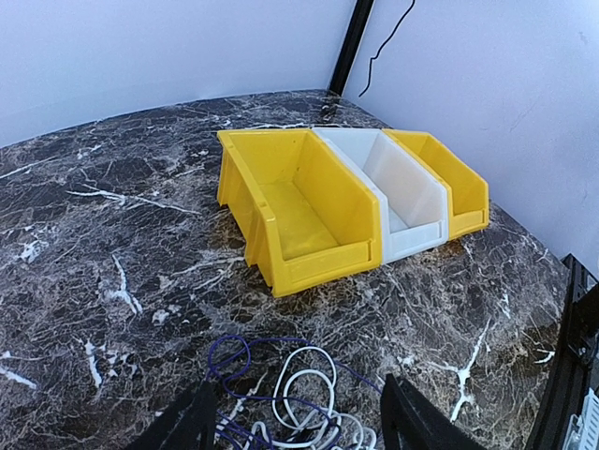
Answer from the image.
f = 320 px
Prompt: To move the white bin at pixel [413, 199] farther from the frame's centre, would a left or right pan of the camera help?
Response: left

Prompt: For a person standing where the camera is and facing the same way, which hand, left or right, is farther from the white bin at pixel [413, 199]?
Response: left

